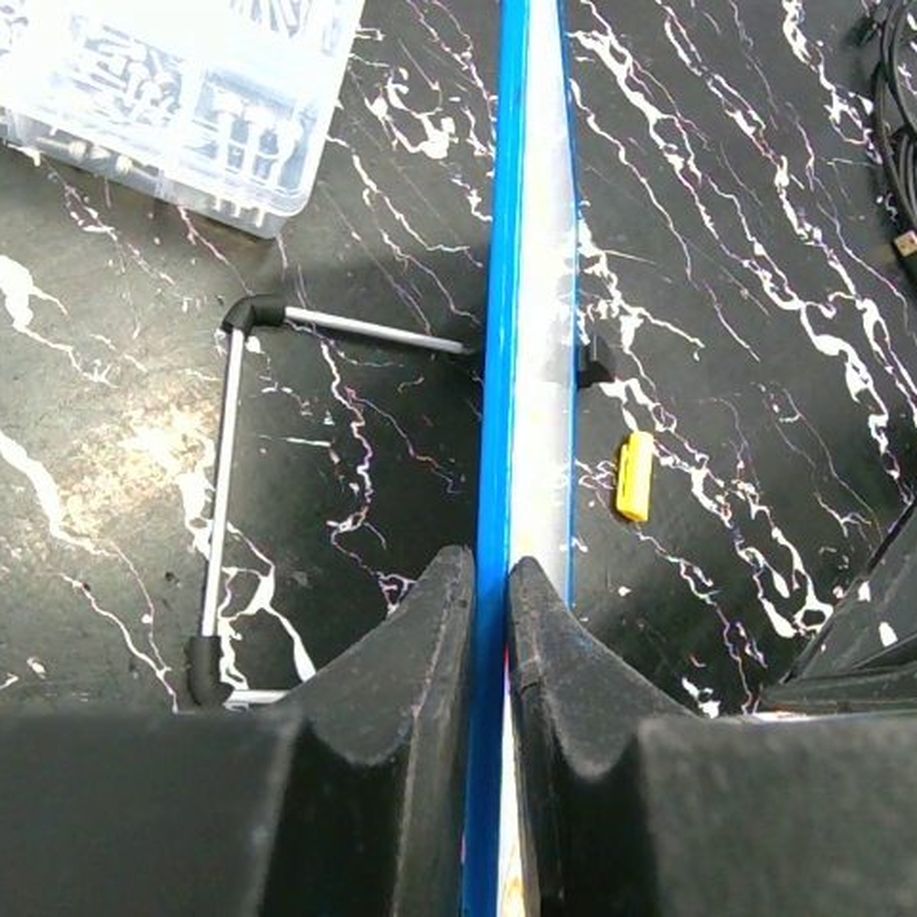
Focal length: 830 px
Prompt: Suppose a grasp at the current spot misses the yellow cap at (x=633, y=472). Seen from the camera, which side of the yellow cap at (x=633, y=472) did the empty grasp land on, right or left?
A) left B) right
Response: A

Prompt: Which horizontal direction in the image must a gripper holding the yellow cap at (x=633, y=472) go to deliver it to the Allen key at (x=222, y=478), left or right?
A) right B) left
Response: B

